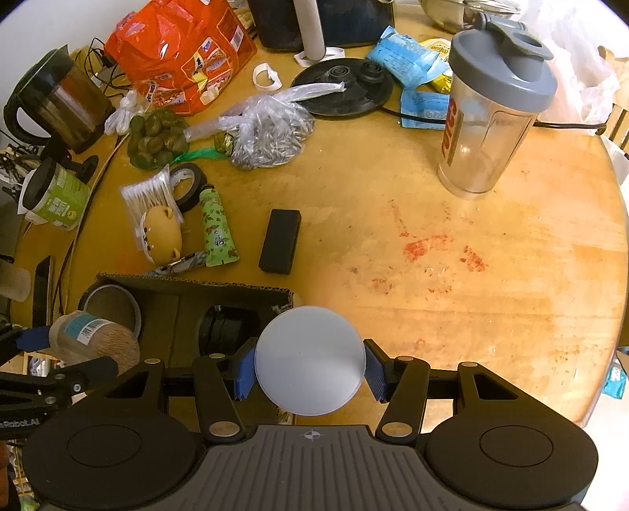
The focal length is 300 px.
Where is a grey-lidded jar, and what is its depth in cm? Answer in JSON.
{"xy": [309, 360], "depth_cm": 11.4}
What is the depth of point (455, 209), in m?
0.294
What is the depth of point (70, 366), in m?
0.129
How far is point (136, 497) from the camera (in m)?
0.032
